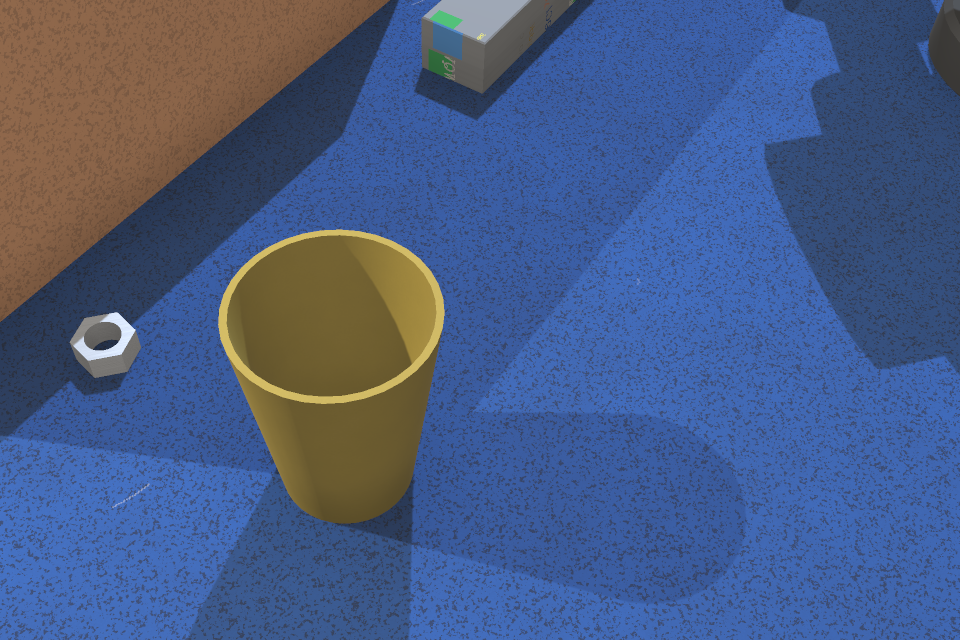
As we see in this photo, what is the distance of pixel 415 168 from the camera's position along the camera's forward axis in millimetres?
616

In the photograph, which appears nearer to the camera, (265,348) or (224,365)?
(265,348)

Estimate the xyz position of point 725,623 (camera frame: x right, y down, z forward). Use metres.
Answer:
(0.099, 0.123, 0.456)

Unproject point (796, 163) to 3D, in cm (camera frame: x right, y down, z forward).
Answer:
(17.7, -8.7, 63.0)

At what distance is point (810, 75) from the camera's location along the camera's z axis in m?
0.679

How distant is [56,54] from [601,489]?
0.305 metres

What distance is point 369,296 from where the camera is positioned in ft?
1.502

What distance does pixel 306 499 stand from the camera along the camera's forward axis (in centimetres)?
46.6

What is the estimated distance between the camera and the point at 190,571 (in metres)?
0.462

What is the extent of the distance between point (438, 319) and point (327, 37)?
31.6 cm

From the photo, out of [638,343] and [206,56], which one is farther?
[206,56]

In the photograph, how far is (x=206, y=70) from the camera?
1.926 ft

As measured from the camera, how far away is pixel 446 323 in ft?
1.801

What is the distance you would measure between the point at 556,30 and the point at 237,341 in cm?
36.1

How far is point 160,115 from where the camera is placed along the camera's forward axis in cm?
57.2

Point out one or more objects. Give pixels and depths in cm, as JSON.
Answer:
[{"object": "nut", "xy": [100, 333], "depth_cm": 53.0}]

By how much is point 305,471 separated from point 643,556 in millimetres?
147

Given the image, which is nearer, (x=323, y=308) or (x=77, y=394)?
(x=323, y=308)
